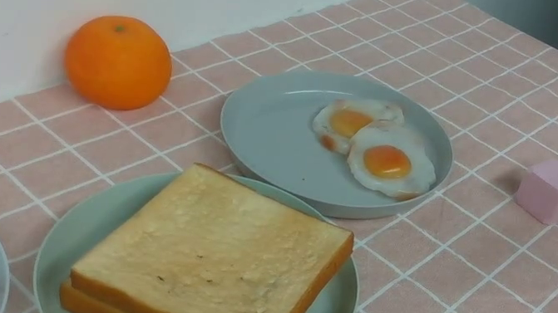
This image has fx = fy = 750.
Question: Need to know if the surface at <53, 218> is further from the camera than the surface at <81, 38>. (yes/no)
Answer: no

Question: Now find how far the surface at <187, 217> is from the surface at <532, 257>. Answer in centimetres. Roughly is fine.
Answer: 26

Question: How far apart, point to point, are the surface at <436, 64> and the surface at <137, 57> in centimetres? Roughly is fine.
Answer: 34

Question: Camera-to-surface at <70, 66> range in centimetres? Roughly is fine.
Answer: 61

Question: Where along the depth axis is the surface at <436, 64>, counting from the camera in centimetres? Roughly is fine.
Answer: 79

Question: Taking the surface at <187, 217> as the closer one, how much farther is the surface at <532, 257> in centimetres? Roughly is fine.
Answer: 8

